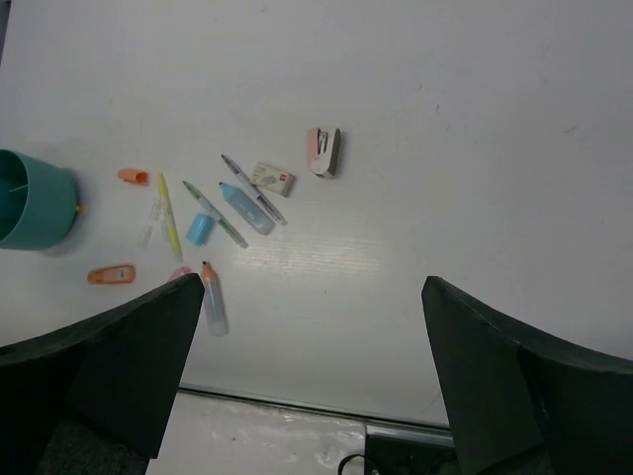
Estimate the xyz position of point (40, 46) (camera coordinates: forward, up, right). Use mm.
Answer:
(722, 355, -536)

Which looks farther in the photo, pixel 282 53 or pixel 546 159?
pixel 282 53

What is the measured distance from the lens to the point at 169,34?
2.053 feet

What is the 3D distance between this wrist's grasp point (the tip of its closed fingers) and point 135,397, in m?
0.07

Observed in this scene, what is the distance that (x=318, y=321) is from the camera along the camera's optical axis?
1.593ft

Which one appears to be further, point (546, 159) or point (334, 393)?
point (334, 393)

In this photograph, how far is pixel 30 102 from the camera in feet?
2.33

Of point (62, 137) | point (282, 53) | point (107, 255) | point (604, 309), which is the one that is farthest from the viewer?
point (62, 137)

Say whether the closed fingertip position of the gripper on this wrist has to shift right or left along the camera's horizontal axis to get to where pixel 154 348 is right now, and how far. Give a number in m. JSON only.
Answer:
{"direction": "left", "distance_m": 0.043}

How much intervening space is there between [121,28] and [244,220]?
0.43 m

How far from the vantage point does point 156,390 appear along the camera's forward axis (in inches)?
4.42

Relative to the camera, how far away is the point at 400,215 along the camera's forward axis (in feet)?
1.54

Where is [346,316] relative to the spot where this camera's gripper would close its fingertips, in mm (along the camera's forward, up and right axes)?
(326, -80, 32)

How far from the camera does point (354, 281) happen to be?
1.566 ft

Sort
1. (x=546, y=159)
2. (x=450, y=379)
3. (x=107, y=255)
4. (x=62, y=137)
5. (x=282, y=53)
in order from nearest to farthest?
(x=450, y=379), (x=546, y=159), (x=282, y=53), (x=107, y=255), (x=62, y=137)

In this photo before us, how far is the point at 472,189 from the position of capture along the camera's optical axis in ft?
1.47

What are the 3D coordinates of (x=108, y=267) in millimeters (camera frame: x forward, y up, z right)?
(597, -51, -336)

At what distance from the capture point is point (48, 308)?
62.9 centimetres

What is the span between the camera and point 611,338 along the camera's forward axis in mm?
387

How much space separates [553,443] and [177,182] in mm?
589

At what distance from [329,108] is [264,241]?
7.82 inches

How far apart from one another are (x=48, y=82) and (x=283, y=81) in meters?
0.48

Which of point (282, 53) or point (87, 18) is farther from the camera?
point (87, 18)

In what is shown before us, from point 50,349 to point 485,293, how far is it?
16.72 inches

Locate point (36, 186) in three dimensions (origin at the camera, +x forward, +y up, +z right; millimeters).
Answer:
(553, 70, -417)

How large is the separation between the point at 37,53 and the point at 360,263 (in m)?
0.74

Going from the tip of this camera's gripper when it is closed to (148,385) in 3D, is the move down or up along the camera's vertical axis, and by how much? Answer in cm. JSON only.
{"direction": "down", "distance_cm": 2.3}
